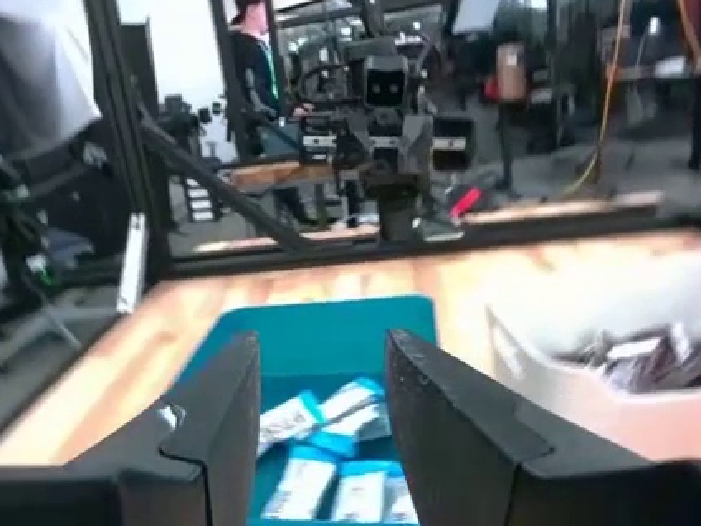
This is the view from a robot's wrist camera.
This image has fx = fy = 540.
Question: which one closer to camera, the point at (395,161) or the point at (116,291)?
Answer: the point at (395,161)

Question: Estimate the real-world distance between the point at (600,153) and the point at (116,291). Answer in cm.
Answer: 433.6 centimeters

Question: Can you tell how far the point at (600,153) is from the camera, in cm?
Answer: 436.4 centimeters

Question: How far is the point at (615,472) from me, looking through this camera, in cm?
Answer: 5.0 centimeters

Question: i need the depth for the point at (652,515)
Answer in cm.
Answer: 4.5 centimeters

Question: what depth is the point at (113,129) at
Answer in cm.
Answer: 70.9 centimeters

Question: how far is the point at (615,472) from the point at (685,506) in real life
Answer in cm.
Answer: 0.7 centimeters

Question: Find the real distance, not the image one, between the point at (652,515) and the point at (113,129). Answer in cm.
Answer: 77.9 centimeters

